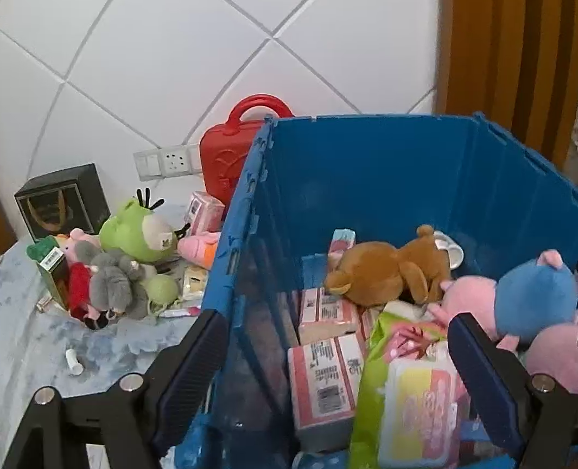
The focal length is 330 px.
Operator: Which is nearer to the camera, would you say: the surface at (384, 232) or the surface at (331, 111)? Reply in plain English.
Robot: The surface at (384, 232) is the nearer one.
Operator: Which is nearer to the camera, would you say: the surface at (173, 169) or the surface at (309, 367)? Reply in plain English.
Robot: The surface at (309, 367) is the nearer one.
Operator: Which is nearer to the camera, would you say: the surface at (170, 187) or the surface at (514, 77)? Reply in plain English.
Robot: The surface at (514, 77) is the nearer one.
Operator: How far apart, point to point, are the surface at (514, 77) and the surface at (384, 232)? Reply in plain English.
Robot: 538 mm or so.
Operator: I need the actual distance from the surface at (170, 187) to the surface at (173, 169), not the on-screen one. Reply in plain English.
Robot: About 56 mm apart.
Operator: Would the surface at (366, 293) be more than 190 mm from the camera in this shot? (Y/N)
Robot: Y
